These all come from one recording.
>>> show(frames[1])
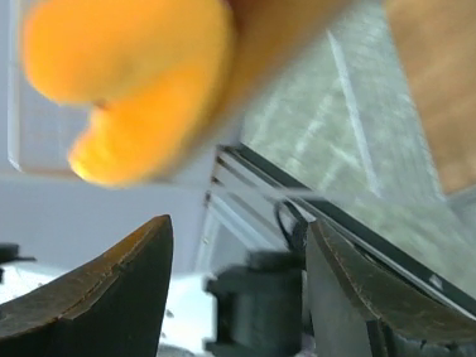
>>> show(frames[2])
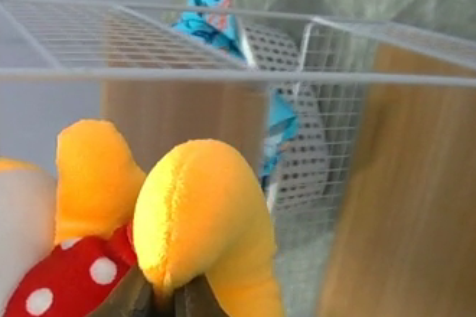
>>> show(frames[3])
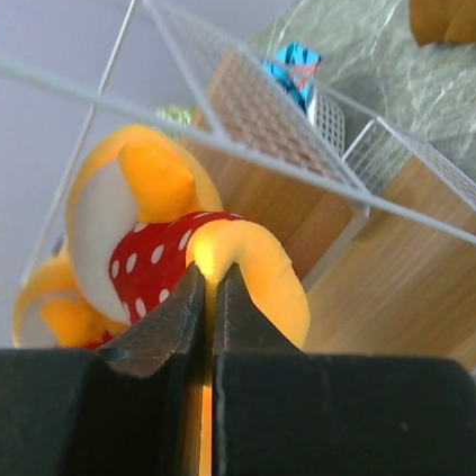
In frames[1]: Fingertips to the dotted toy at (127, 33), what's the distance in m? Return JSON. {"result_m": 0.067}
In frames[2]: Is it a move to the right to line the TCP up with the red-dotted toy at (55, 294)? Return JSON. {"result": false}
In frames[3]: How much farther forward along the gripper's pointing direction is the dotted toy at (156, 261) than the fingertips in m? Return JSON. {"result_m": 0.013}
